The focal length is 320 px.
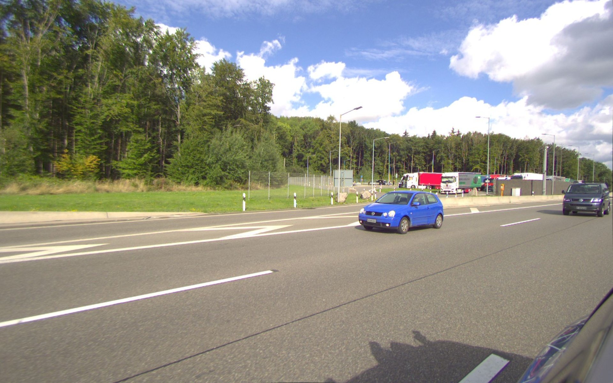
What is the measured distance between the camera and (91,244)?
8156mm

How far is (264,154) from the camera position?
4836cm

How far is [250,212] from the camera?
19.2 metres

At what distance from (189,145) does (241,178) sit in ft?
27.8

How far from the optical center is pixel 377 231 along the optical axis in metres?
10.9

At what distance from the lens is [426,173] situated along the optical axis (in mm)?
75661

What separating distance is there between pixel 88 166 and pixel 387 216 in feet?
115

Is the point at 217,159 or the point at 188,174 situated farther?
the point at 217,159

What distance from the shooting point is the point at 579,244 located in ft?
27.9

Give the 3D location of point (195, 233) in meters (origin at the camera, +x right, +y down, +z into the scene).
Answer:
(-3.45, 1.41, 10.27)

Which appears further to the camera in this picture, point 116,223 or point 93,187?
point 93,187

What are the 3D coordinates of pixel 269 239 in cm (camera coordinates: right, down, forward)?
(-93, 142, 911)

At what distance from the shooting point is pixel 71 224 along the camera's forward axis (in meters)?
12.2

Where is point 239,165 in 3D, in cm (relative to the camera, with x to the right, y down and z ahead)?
(-806, -278, 4091)

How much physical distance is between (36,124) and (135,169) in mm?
9919

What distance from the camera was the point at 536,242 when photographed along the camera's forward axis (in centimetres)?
892

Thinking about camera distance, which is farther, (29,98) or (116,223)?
(29,98)

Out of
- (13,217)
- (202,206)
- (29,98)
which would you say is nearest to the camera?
(13,217)

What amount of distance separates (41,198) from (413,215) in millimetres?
21953

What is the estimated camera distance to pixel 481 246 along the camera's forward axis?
8.22 metres

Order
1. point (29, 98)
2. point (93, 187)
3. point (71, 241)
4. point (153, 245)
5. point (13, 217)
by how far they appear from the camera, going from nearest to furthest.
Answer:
point (153, 245) → point (71, 241) → point (13, 217) → point (93, 187) → point (29, 98)

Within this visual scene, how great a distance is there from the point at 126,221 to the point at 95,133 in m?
31.2

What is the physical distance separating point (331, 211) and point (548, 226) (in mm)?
11204
